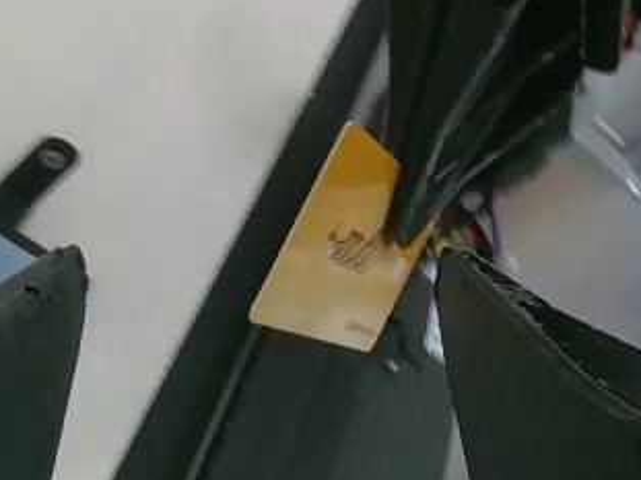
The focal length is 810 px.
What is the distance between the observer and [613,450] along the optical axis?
0.078m

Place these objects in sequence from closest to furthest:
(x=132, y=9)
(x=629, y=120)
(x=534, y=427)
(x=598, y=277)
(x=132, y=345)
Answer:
(x=534, y=427) → (x=132, y=345) → (x=132, y=9) → (x=598, y=277) → (x=629, y=120)

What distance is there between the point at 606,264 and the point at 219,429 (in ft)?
1.394

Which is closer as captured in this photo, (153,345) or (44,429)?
(44,429)

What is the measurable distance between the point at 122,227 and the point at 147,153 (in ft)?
0.177

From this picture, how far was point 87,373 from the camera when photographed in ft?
1.184

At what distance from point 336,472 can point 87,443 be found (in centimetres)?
13.3

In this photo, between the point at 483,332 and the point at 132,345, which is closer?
the point at 483,332

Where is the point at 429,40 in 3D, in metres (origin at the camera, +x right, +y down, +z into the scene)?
(0.030, -0.055, 0.219)

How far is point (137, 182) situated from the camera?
430 mm

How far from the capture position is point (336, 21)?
63.5cm

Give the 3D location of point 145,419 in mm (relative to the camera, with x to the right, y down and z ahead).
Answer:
(-80, 81, 370)

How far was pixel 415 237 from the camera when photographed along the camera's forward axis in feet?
0.810

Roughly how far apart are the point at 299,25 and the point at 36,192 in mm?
294

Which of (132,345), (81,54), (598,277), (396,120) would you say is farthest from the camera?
(598,277)

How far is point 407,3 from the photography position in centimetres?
21.9

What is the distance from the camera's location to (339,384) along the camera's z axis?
0.448 meters

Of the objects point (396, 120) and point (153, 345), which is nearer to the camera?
point (396, 120)

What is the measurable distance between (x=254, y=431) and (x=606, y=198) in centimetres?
48.2

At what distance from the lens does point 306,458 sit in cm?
41.1

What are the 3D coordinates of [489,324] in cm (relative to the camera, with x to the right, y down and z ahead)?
(2.4, 1.2, 11.8)

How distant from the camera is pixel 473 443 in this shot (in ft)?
0.424

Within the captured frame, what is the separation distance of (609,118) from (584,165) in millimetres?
63
